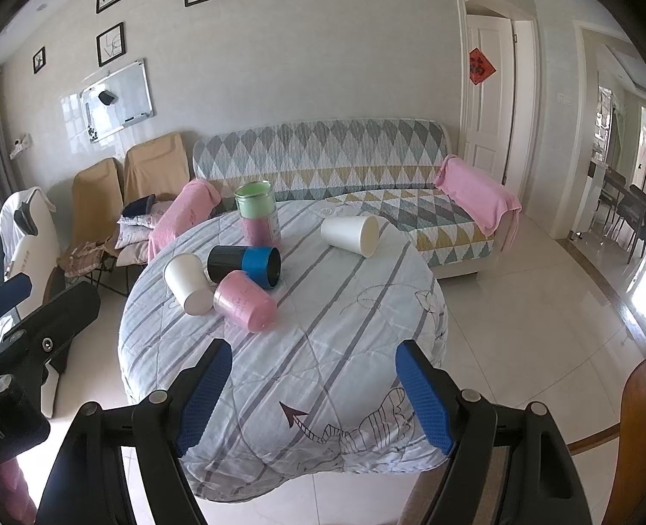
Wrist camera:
Question: How much farther off is the white paper cup at <189, 288> than the spot at pixel <225, 462>? Round it. Say it as you would aloud.
Answer: eleven centimetres

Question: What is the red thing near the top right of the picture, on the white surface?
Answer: It is a red diamond-shaped decoration stuck on a white door.

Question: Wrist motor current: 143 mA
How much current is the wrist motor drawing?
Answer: The wrist motor is drawing 143 mA.

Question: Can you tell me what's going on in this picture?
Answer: Several colourful cups sit on a round, cloth-covered table in a bright living room, with black gripper jaws in the foreground and a patterned sofa and folding chairs behind.

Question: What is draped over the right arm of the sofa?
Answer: A pink cloth is draped over the sofa's right arm.

